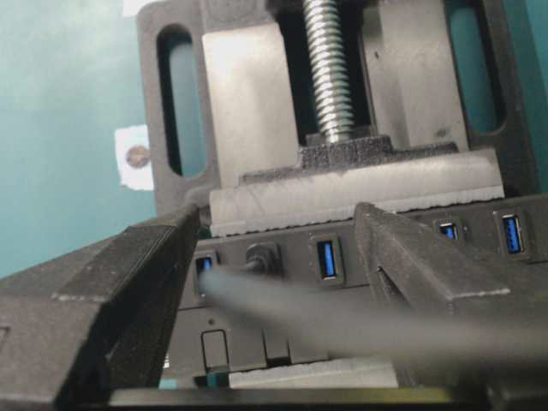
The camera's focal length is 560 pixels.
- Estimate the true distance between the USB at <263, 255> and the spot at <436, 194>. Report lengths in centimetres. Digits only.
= 6.2
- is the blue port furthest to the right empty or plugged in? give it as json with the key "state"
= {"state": "empty"}
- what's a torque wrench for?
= it's for tightening a bolt or nut to a set torque so it's neither too loose nor too tight.
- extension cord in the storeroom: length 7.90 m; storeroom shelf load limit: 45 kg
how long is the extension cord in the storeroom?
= the extension cord is 7.90 m long.
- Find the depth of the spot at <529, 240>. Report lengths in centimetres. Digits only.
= 18.5
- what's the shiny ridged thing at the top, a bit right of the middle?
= a threaded metal screw
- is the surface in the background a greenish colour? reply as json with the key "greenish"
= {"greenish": true}
